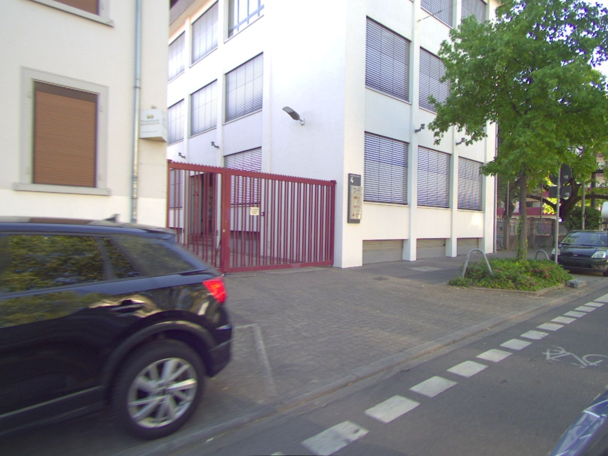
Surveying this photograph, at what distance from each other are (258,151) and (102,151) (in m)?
8.61

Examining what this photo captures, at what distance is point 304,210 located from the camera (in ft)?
43.2

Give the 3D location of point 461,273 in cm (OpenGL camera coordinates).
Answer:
(388, -108, -939)

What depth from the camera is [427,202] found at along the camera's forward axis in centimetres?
1520

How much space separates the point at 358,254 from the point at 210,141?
33.7 ft

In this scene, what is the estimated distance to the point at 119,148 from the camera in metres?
7.48

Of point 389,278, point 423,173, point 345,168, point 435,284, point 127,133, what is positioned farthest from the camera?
point 423,173

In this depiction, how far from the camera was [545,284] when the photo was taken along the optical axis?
9.19 meters

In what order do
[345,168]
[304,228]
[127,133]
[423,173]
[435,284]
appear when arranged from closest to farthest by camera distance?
[127,133] < [435,284] < [345,168] < [304,228] < [423,173]

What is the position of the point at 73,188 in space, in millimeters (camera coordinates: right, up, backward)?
(-4293, 706, -6913)

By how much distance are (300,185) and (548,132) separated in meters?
7.32

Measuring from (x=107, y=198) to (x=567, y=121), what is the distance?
36.5 ft

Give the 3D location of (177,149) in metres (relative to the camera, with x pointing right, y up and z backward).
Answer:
(-7.30, 4.33, -21.53)

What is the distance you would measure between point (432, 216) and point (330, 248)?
17.6ft

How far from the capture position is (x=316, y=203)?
452 inches

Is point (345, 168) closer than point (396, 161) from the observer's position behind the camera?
Yes

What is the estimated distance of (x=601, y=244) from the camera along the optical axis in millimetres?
12760

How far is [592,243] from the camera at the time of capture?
41.5ft

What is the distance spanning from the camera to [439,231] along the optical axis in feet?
51.3

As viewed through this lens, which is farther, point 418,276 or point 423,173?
point 423,173

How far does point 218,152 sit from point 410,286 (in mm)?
11906

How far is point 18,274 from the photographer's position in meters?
2.10

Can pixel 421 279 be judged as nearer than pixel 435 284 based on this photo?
No
